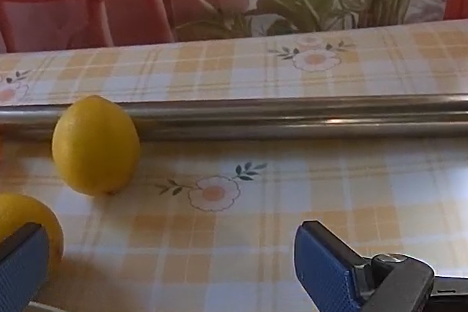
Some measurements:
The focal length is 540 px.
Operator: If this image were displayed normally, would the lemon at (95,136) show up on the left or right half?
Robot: Left.
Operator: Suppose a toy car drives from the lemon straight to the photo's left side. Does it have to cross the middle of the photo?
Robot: No.
